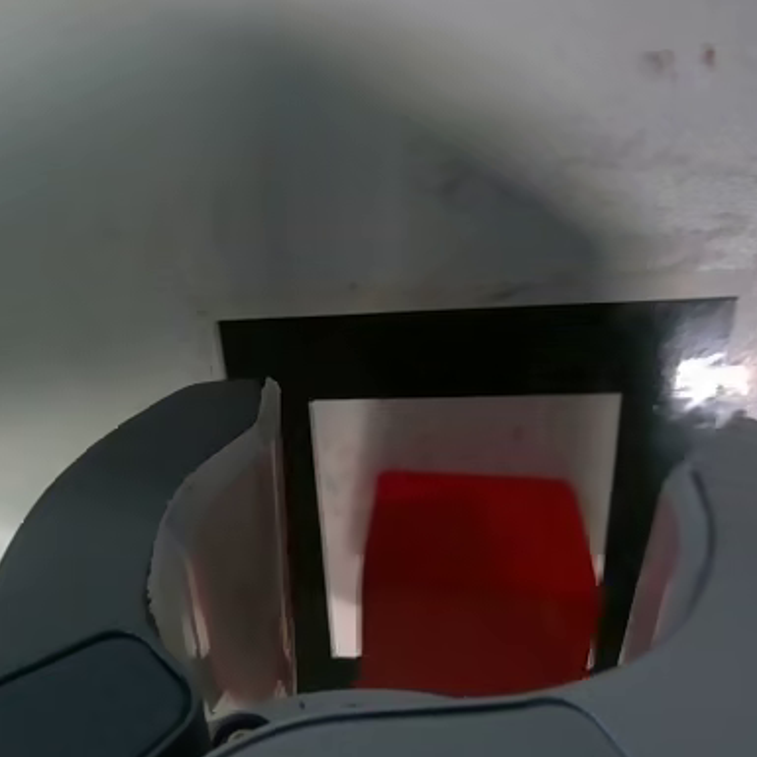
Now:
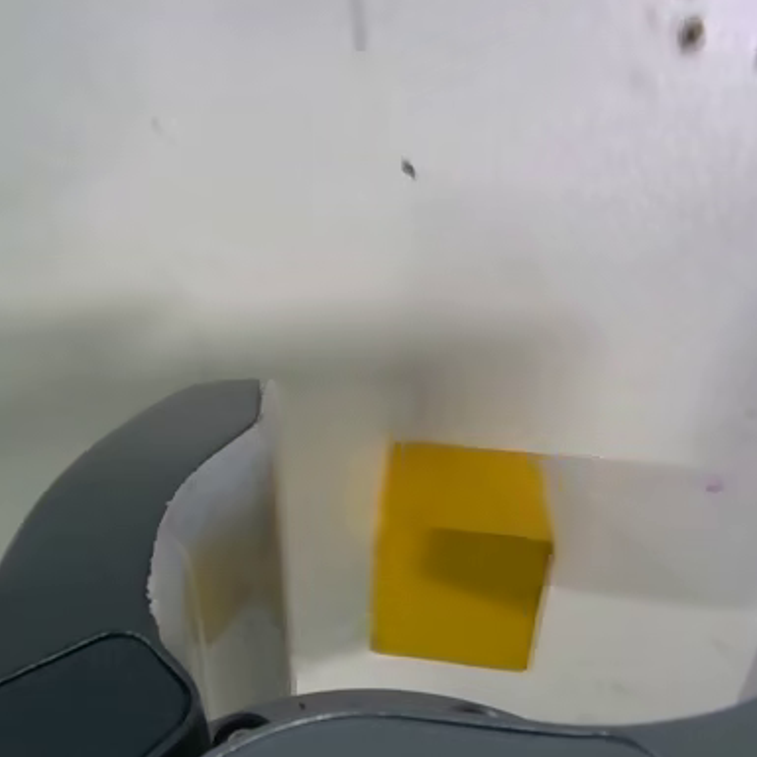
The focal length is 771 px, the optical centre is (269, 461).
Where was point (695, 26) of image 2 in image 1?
out of view
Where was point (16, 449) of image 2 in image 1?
out of view
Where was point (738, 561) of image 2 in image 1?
out of view
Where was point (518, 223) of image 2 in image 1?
out of view
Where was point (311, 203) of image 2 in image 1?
out of view
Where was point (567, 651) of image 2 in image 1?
out of view
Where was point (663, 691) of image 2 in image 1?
out of view
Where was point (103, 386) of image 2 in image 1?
out of view
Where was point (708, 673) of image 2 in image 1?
out of view
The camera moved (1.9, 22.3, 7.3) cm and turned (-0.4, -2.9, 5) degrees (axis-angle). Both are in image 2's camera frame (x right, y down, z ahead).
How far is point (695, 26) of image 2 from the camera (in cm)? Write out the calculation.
Match in image 1: out of view, so can't triangulate
Depth by eye: about 15.3 cm
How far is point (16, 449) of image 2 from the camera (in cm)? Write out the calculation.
Match in image 1: out of view, so can't triangulate
Depth by eye: about 23.7 cm
